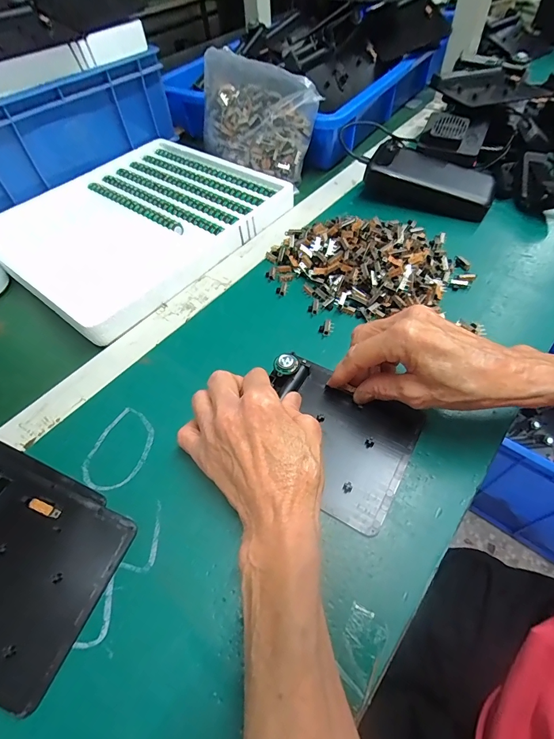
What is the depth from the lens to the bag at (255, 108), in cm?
50.4
